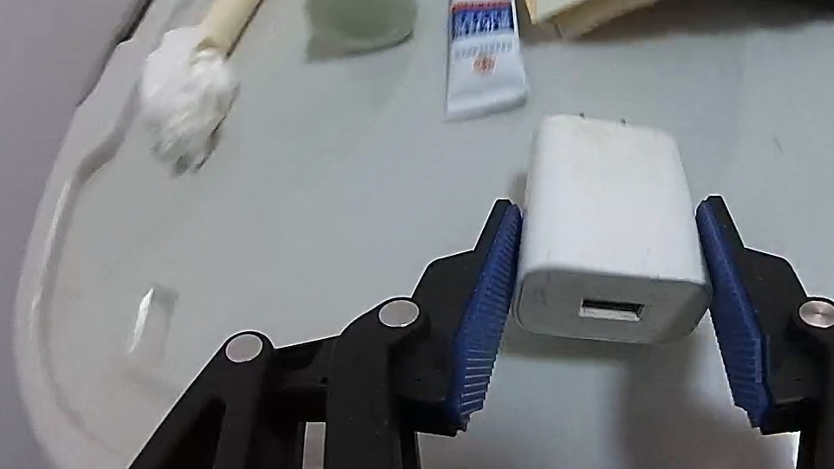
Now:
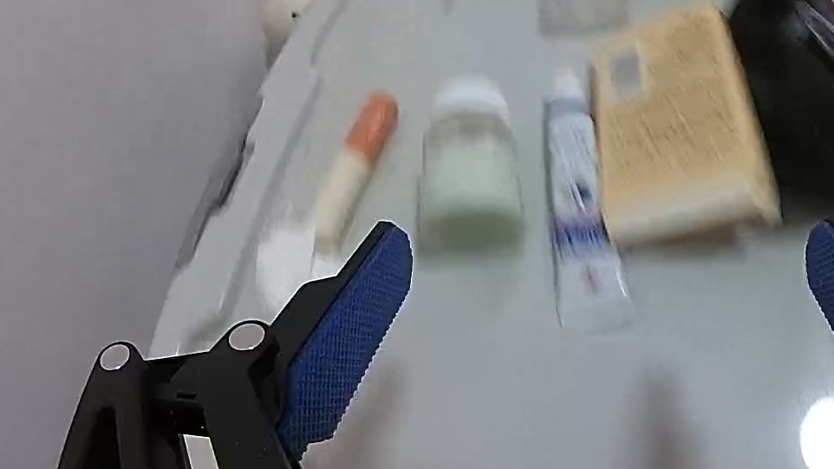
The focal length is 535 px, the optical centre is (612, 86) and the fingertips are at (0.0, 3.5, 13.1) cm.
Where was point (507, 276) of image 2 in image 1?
[395, 69]
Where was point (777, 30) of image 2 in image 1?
out of view
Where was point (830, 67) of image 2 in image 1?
out of view
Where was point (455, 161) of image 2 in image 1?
out of view
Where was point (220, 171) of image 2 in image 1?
[131, 4]
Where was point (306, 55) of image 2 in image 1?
out of view
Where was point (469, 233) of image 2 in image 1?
[357, 17]
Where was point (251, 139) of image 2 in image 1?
out of view
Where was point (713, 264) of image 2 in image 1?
[632, 51]
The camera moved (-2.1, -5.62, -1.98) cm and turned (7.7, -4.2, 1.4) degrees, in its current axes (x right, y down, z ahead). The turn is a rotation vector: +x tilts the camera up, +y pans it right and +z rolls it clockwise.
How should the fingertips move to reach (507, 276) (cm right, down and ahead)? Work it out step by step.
In image 1: (395, 69)
Lens distortion: too large to triangulate
Depth by eye ≈ 20.0 cm
Right of the camera ≈ -4.2 cm
Down from the camera ≈ 7.6 cm
From the fingertips = (right, down, depth) − fingertips = (-4.2, 7.6, 20.0) − (0.0, 3.5, 13.1) = (-4.2, 4.1, 6.9) cm
Between the fingers? no
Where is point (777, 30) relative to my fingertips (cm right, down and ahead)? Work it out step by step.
In image 1: out of view, so can't triangulate
Depth by eye ≈ 23.7 cm
Right of the camera ≈ 7.6 cm
Down from the camera ≈ -2.6 cm
From the fingertips = (right, down, depth) − fingertips = (7.6, -2.6, 23.7) − (0.0, 3.5, 13.1) = (7.6, -6.1, 10.6) cm
Between the fingers? no
